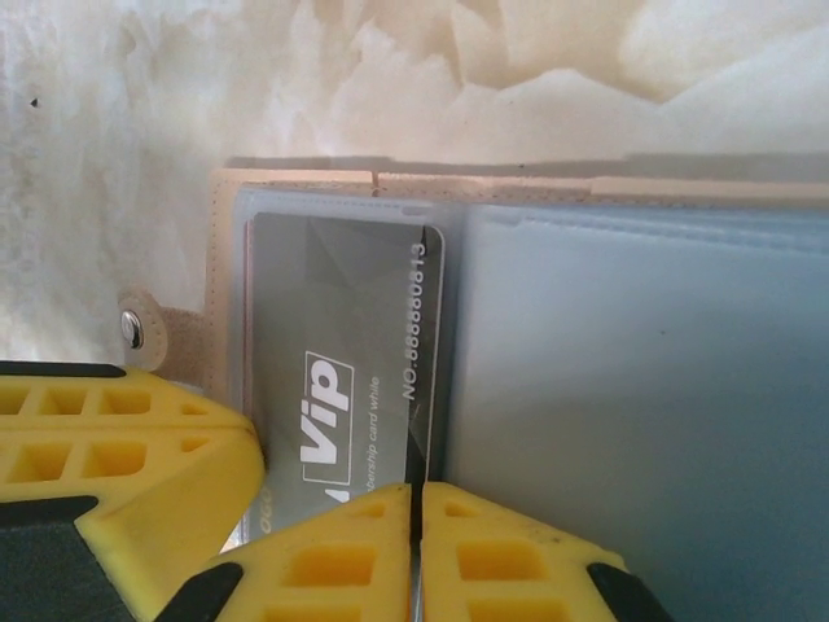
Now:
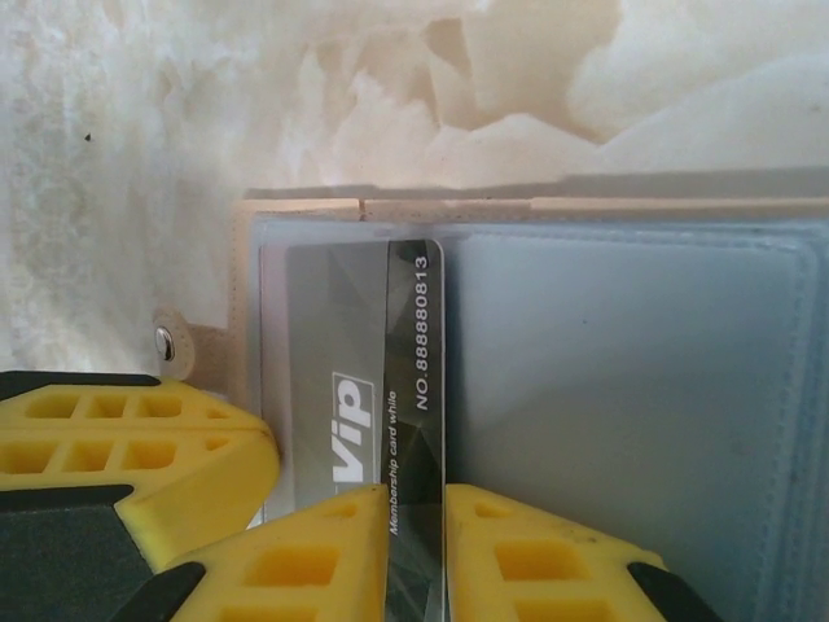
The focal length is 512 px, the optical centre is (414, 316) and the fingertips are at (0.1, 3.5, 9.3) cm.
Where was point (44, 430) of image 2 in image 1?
out of view
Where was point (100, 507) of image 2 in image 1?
[56, 525]
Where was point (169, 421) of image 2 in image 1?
[136, 419]
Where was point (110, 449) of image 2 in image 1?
[68, 452]
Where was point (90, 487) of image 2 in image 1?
[43, 501]
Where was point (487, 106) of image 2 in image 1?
[521, 61]
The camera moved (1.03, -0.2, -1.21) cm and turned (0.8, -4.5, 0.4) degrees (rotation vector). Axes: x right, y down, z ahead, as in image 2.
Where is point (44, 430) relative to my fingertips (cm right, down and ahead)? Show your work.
Match in image 1: out of view, so can't triangulate
Depth ≈ 11.4 cm
Right of the camera ≈ -8.4 cm
Down from the camera ≈ 2.6 cm
From the fingertips = (right, down, depth) - fingertips = (-8.4, 2.6, 11.4) - (0.1, 3.5, 9.3) = (-8.5, -0.9, 2.1) cm
Between the fingers? no
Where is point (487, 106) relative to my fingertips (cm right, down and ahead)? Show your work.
Match in image 1: (521, 61)
Lens distortion: small
With the camera's turn undone = (521, 61) rotated by (-0.8, 4.5, -0.4) degrees = (561, 64)
Disparity in x = 561 - 487 = 74 px
Pixels from centre = 561 - 414 = 147 px
Depth = (focal length × move right - pixels from centre × move ahead) / disparity = (512 × 1.03 - 147 × (-1.21)) / 74 = (527.36 - (-177.87)) / 74 = 705.23 / 74 = 9.5 cm
Right of the camera = (x - centre x) × depth / focal length = (487 - 414) × 9.5 / 512 = 1.4 cm
Down from the camera = (y - centre y) × depth / focal length = (106 - 316) × 9.5 / 512 = -3.9 cm
From the fingertips = (right, down, depth) - fingertips = (1.4, -3.9, 9.5) - (0.1, 3.5, 9.3) = (1.3, -7.4, 0.2) cm
Between the fingers? no
